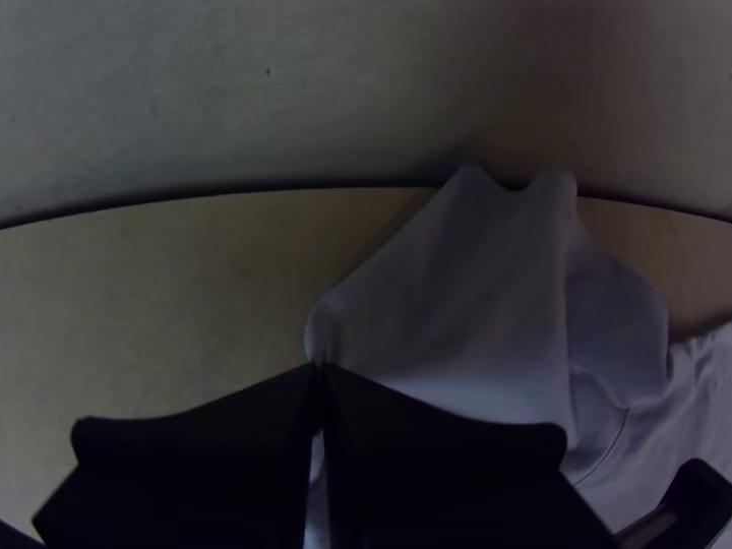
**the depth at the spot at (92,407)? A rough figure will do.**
10 cm

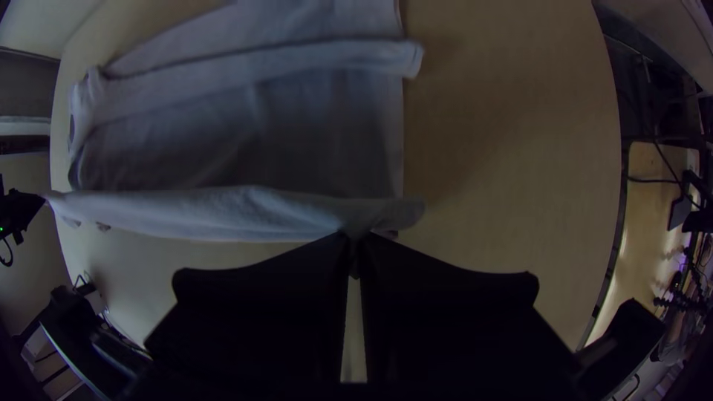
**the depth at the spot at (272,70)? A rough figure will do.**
21 cm

